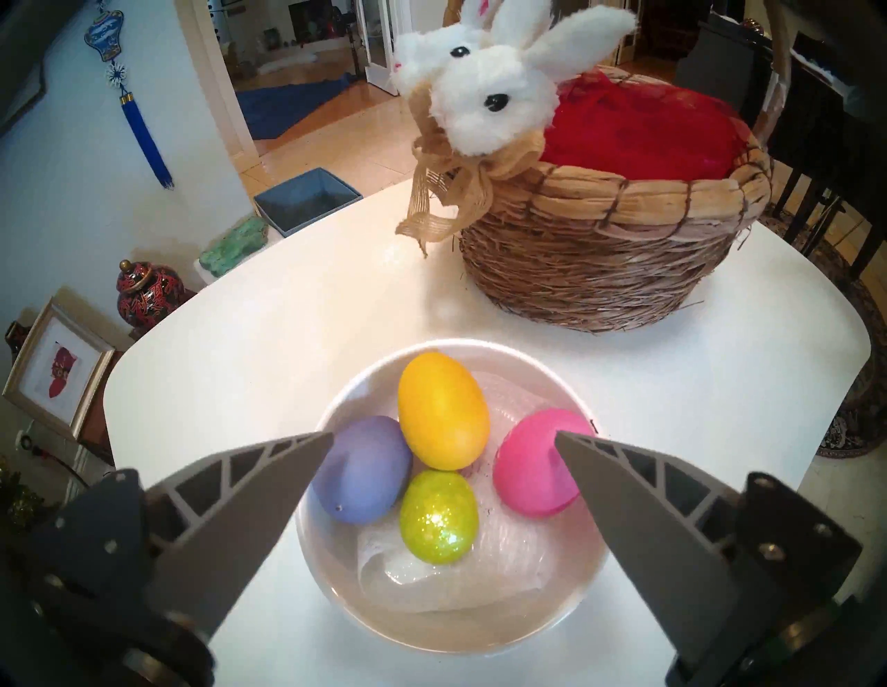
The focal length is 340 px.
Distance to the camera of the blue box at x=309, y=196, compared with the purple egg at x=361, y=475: farther.
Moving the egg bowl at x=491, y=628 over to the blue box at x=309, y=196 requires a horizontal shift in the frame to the left.
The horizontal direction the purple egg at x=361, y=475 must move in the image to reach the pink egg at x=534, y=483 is right.
